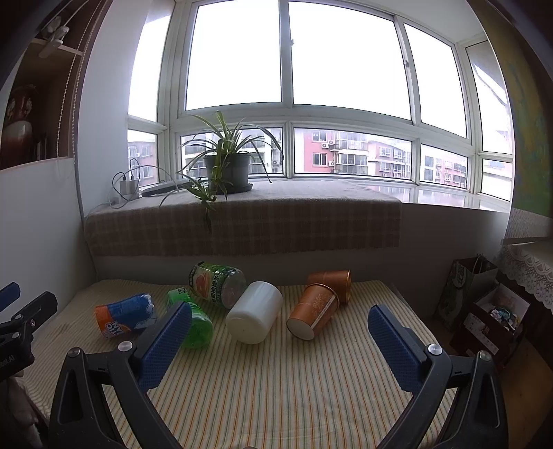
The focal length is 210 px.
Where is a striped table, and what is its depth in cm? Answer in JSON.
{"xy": [294, 387], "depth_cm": 24.1}
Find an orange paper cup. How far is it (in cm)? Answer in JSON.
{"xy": [313, 314], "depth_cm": 32.4}
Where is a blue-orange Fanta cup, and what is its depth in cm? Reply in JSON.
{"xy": [124, 316], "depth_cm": 28.5}
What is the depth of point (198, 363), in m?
0.27
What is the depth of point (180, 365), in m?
0.26
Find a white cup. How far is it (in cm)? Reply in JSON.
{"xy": [254, 313], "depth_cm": 30.9}
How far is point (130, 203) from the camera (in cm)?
56.7
